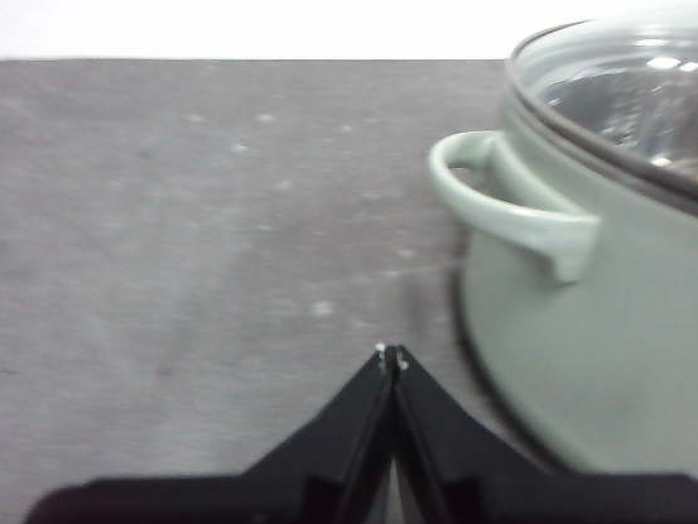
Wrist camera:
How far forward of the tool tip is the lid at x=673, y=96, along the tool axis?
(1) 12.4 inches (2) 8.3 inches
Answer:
2
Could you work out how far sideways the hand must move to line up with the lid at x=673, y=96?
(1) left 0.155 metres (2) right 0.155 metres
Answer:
2
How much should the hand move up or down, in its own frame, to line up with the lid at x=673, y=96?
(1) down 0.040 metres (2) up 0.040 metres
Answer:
2
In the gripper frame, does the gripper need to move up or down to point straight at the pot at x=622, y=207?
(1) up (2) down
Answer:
1
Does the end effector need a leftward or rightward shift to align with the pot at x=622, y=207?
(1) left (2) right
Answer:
2
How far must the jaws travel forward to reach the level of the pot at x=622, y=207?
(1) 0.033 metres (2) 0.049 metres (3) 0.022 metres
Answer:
2
